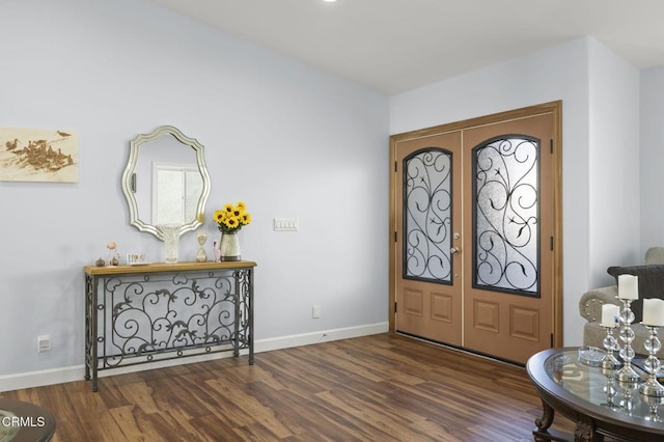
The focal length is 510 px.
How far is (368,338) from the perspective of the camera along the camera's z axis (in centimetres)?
521

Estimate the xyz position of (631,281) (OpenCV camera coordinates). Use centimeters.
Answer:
(140, 28, 237)

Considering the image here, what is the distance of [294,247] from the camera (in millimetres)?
4906

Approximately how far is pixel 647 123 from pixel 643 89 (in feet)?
1.03

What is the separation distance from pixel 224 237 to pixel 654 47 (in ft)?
12.2

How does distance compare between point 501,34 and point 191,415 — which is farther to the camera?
point 501,34

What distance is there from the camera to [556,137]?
3.94 meters

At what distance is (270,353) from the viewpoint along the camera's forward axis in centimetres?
464

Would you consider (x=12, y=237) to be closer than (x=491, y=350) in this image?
Yes

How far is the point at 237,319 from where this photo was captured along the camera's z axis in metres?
4.43

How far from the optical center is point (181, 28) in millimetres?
4316

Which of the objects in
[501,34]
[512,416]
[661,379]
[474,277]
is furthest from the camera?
[474,277]

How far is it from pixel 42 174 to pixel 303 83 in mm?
2457

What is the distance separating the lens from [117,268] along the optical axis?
370cm

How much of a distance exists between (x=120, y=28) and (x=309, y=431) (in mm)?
3340

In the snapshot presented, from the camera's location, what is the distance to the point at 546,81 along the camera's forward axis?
13.2ft

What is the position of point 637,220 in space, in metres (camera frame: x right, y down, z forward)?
(2.64, 0.00, 4.38)

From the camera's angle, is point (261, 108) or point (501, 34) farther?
point (261, 108)

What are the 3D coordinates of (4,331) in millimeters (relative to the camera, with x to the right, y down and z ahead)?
(-2326, 785, 3609)

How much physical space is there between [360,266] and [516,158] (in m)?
1.93

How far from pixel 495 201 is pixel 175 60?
299 centimetres

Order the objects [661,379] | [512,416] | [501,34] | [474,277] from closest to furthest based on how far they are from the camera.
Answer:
[661,379]
[512,416]
[501,34]
[474,277]

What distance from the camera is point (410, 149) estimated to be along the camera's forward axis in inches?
208
